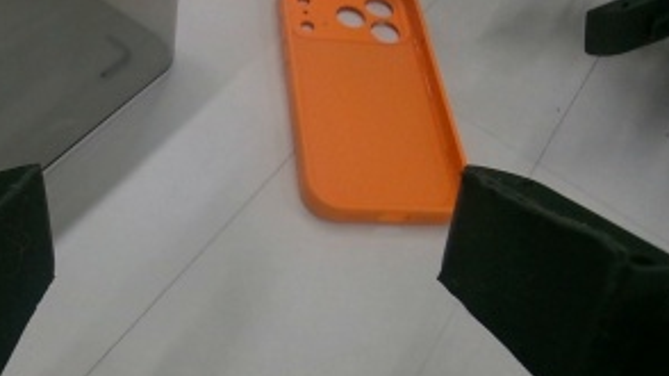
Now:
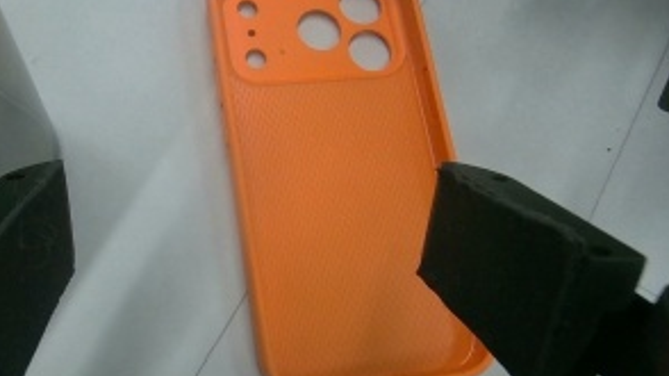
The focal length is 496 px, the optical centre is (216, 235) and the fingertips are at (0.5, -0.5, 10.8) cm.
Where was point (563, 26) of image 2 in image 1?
[523, 40]
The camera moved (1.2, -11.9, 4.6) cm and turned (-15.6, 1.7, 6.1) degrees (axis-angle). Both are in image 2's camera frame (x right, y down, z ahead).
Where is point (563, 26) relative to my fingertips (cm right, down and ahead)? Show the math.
In image 1: (523, 40)
Lens distortion: small
Without the rotation = (523, 40) rotated by (15.6, -1.7, -6.1) degrees = (521, -172)
Parallax in y = -172 − 26 = -198 px
Pixels from centre = -172 − 235 = -407 px
Depth = (focal length × move down − pixels from centre × move ahead) / parallax = (496 × (-11.9) − (-407) × 4.6) / (-198) = (-5902.4 − (-1872.2)) / (-198) = -4030.2 / (-198) = 20.4 cm
Right of the camera ≈ 14.4 cm
Down from the camera ≈ -8.7 cm
From the fingertips = (right, down, depth) − fingertips = (14.4, -8.7, 20.4) − (0.5, -0.5, 10.8) = (13.9, -8.2, 9.6) cm
Between the fingers? no
